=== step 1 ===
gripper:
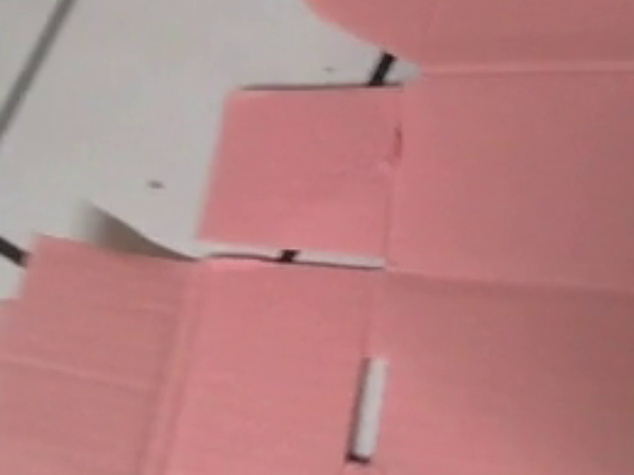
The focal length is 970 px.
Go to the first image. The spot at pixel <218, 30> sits 23.1 cm from the camera.
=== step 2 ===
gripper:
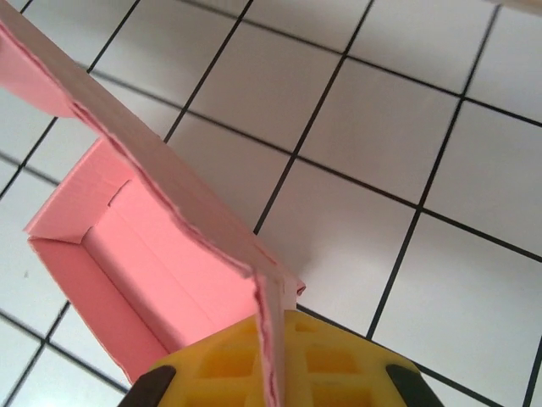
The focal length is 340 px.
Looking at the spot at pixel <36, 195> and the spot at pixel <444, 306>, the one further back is the spot at pixel <36, 195>.
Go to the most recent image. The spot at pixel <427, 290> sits 22.6 cm from the camera.
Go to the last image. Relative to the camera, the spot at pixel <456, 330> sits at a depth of 21.8 cm.
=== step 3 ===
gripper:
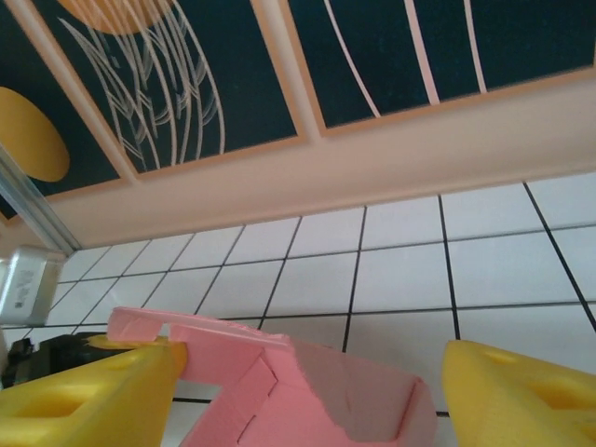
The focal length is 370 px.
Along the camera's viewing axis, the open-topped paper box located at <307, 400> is 29.6 cm out.
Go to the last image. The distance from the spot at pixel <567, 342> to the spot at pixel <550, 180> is 23.7 cm.
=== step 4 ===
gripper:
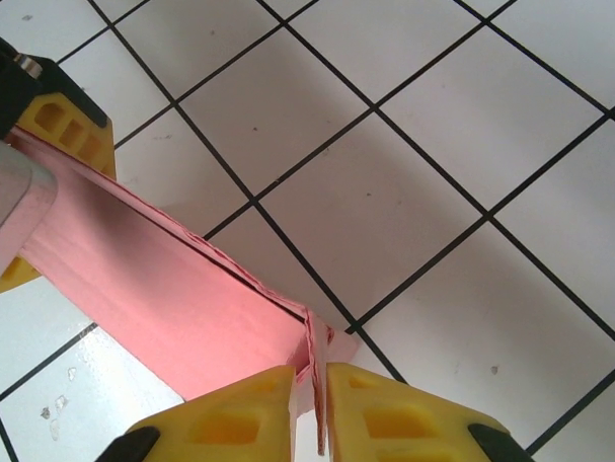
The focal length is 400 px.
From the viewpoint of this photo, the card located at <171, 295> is 13.2 cm away.
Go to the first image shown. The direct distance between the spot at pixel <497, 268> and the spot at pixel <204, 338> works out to 6.5 cm.
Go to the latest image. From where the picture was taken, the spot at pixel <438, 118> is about 25.7 cm away.
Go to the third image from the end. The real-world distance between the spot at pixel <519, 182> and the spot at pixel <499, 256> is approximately 5.8 cm.
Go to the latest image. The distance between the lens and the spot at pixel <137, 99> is 29.1 cm.
